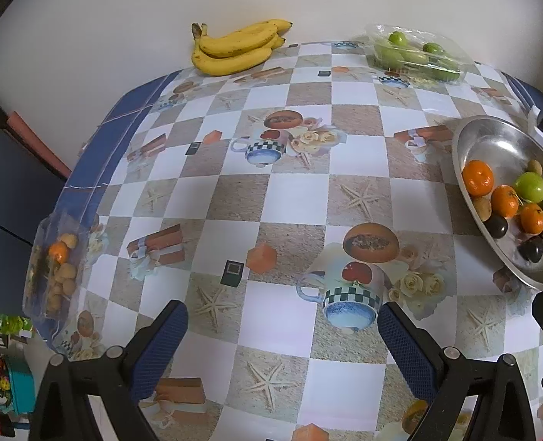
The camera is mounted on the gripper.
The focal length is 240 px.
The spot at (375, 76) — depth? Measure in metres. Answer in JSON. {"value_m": 0.312}
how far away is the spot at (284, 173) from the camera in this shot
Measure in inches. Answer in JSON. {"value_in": 10.5}
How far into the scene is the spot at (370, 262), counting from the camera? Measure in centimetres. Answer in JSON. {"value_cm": 19.8}
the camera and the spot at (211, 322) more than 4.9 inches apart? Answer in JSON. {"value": true}
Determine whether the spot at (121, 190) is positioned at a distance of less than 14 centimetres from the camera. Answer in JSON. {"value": false}
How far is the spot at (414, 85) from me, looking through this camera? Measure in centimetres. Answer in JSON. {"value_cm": 28.6}
